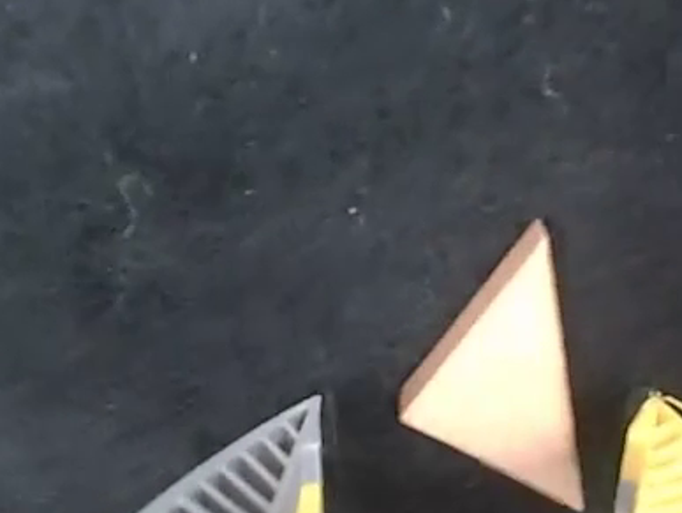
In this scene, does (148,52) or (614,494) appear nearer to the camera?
(148,52)

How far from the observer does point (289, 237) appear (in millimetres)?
114

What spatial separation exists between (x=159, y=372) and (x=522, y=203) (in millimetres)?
60

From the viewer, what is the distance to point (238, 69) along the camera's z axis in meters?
0.10

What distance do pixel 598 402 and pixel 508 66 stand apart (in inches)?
2.15

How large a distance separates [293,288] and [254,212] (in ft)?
0.04

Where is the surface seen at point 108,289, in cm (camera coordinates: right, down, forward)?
(-3.4, 0.5, 11.9)

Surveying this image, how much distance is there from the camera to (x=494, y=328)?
0.12 m

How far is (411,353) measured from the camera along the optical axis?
121mm

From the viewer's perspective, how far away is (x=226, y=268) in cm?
11.6

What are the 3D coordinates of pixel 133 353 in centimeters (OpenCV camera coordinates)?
(-3.2, 1.5, 12.3)

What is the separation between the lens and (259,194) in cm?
11.1

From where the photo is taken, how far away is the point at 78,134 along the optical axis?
10.9 cm

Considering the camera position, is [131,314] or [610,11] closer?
[610,11]

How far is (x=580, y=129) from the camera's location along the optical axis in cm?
10.6

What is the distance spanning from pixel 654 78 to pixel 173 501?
0.266 ft

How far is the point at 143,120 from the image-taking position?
0.11 meters

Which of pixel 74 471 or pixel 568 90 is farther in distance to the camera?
pixel 74 471

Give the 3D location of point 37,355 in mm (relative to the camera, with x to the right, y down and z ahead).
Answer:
(-46, 15, 124)

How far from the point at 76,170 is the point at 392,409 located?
0.191 feet

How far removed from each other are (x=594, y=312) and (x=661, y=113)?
30mm
